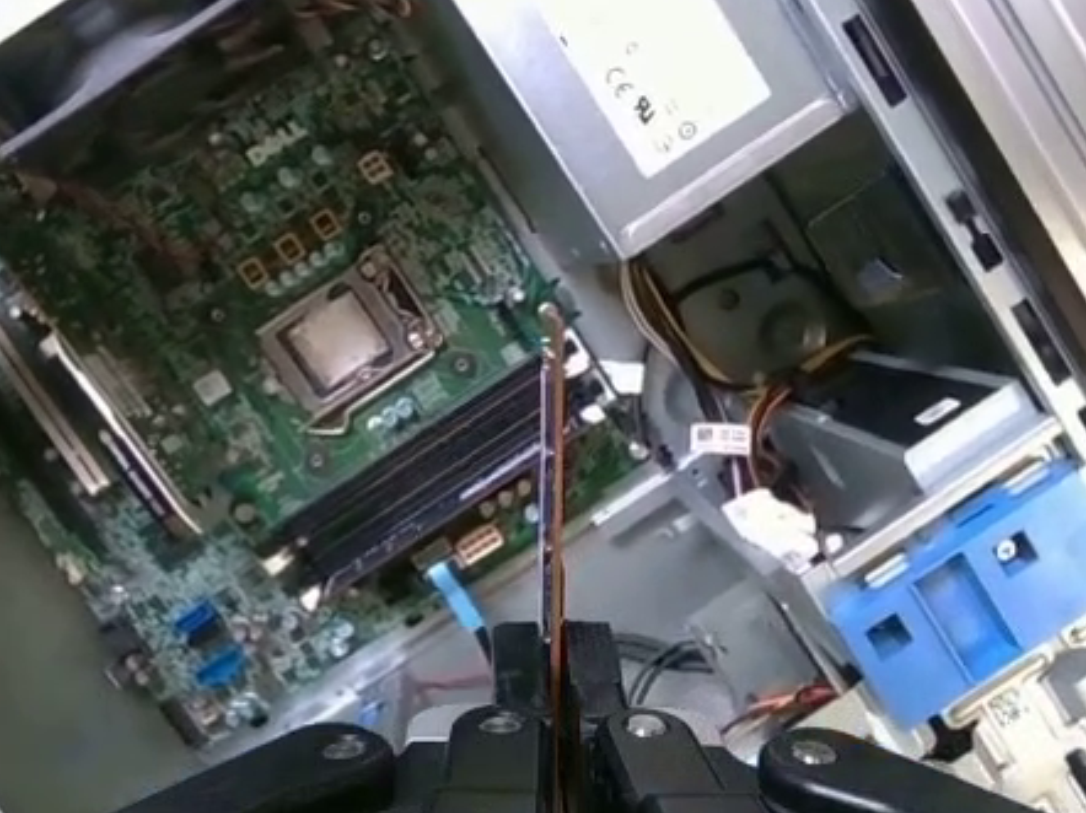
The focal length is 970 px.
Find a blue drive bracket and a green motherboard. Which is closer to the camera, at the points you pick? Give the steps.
Blue drive bracket: pixel (1025, 558), depth: about 27.7 cm
Green motherboard: pixel (195, 325), depth: about 41.3 cm
Comparison: 27.7 < 41.3
Answer: blue drive bracket
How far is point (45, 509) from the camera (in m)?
0.41
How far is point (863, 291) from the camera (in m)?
0.28
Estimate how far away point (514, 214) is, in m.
0.42
